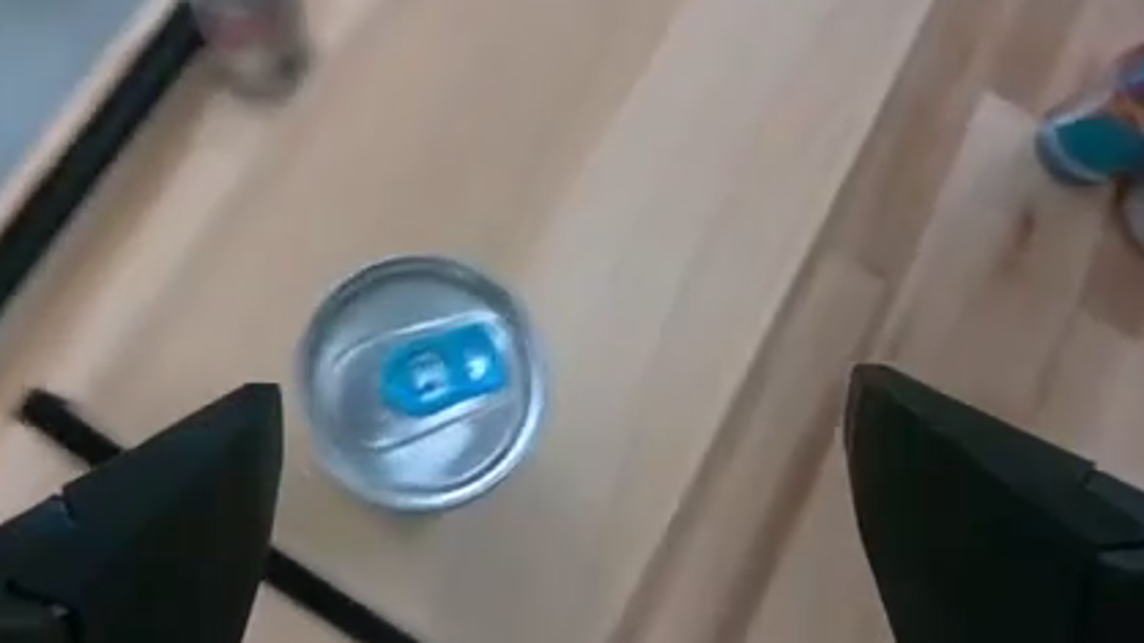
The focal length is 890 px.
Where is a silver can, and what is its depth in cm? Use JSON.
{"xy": [420, 373], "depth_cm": 17.7}
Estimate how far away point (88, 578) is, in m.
0.06
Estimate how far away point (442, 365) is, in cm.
17.8
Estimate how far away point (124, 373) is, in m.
0.30
